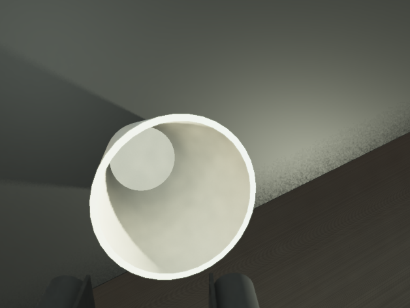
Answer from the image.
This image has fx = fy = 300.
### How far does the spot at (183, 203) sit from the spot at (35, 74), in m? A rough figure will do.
0.13

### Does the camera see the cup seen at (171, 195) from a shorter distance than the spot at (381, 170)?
Yes.

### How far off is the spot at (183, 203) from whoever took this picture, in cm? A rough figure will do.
20

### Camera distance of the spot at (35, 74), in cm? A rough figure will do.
20

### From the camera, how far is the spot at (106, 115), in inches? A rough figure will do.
9

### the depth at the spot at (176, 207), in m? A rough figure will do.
0.20

